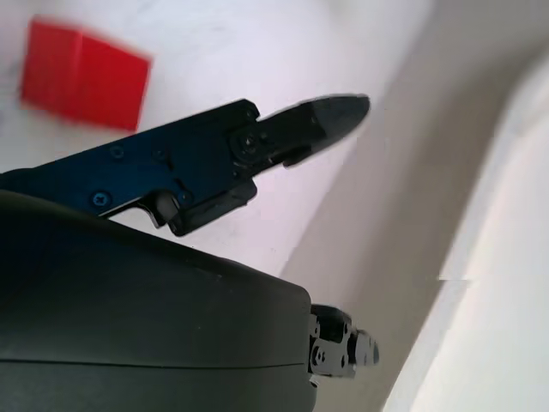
1. Could you estimate how far pixel x=412, y=245 is from the camera? Use a full sentence.
Pixel x=412, y=245 appears at a camera distance of 69.6cm.
2. How far back from the lens is pixel x=343, y=30? Use a full sentence.
The z-distance from the camera to pixel x=343, y=30 is 48.9cm.
3. Between pixel x=21, y=133 and pixel x=163, y=107, what's closest to the camera? Use a full sentence.
Of the two, pixel x=21, y=133 and pixel x=163, y=107, the one nearest the camera is pixel x=21, y=133.
4. Pixel x=43, y=58 is less than 10cm from camera, true?
no
5. I'm wondering how far pixel x=412, y=245 is from pixel x=43, y=58. Use a full sentence.
The actual distance between pixel x=43, y=58 and pixel x=412, y=245 is close to 67.1cm.
